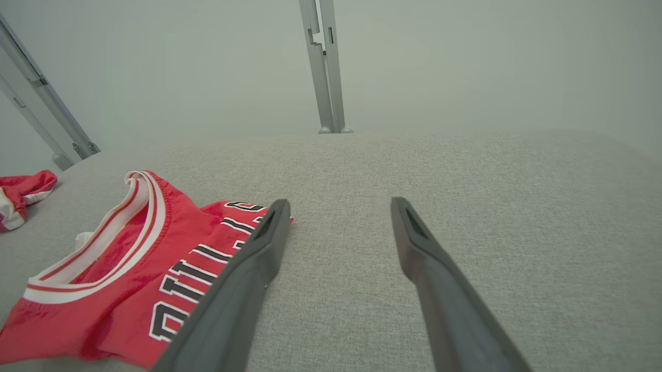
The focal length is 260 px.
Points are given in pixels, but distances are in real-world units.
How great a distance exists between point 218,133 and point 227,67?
23.5 cm

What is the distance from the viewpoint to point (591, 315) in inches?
7.06

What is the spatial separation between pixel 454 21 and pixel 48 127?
4.501 feet

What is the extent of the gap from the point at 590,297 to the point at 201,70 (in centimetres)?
91.3

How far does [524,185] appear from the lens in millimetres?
295

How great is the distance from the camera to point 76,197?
1.328ft

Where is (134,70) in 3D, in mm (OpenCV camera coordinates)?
(-617, -364, 782)

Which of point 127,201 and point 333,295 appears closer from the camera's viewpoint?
point 333,295

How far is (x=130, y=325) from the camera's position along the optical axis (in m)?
0.192

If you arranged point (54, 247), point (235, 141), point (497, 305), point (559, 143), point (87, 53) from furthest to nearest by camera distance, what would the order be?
point (87, 53) > point (235, 141) > point (559, 143) > point (54, 247) > point (497, 305)

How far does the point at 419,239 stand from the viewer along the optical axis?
83mm

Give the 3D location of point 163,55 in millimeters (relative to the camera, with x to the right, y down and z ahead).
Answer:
(-492, -386, 735)

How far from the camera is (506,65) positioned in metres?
0.585

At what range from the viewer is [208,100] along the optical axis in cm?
80.3

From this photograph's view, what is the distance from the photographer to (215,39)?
68.1cm

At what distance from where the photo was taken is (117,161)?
0.495m

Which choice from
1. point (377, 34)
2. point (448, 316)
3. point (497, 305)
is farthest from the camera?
point (377, 34)

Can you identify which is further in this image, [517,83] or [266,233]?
[517,83]

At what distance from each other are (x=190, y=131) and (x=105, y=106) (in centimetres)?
32.8

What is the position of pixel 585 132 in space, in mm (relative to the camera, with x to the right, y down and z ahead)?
(416, -87, 397)

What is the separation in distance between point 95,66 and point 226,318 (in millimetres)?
1121

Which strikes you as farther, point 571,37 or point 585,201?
point 571,37

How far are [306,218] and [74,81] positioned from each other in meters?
1.101
